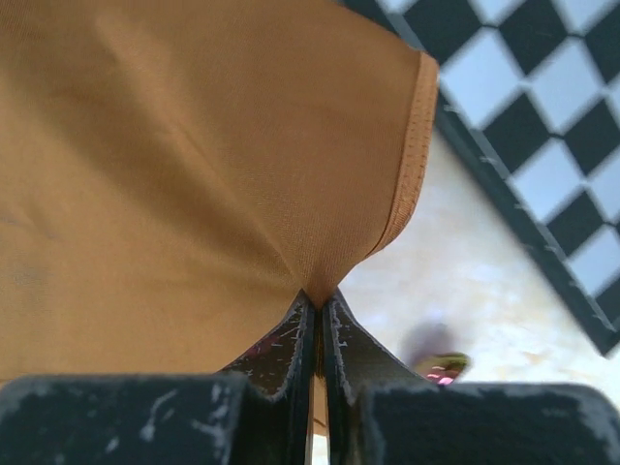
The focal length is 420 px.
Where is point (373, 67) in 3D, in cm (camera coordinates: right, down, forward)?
(2.8, -7.2, 18.2)

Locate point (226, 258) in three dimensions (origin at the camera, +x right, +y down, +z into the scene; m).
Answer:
(-0.041, 0.013, 0.208)

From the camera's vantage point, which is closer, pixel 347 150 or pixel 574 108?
pixel 347 150

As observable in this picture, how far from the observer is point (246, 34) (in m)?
0.180

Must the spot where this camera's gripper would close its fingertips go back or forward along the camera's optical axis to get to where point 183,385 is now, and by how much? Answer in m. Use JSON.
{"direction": "back", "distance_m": 0.116}

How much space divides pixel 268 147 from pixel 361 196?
0.151 feet

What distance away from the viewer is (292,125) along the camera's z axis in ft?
0.606

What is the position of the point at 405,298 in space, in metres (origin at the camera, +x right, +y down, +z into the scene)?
(0.060, 0.041, 0.260)

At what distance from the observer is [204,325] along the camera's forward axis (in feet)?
0.736

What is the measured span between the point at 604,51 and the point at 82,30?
0.256 meters

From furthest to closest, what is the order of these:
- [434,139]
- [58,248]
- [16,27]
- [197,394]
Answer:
[434,139]
[58,248]
[16,27]
[197,394]

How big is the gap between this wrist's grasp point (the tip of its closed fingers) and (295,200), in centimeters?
4.9

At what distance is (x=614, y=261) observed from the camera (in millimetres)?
256

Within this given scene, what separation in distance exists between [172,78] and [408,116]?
4.03 inches

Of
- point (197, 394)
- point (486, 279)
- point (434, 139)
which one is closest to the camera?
point (197, 394)

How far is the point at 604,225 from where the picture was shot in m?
0.246

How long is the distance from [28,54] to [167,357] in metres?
0.157

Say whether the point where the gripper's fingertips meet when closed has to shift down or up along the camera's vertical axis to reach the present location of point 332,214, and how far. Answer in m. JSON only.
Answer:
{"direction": "up", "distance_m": 0.029}

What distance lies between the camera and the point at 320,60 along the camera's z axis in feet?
0.600

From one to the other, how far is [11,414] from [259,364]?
0.050 m

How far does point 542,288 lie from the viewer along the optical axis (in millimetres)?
277

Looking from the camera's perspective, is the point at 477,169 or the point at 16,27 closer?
the point at 16,27

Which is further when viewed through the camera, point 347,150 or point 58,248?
point 58,248

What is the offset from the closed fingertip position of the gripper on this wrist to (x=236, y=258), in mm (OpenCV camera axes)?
(-39, -9, 57)

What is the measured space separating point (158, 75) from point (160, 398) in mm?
178

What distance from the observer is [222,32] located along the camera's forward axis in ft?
0.587

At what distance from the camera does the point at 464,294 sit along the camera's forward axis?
0.875 feet
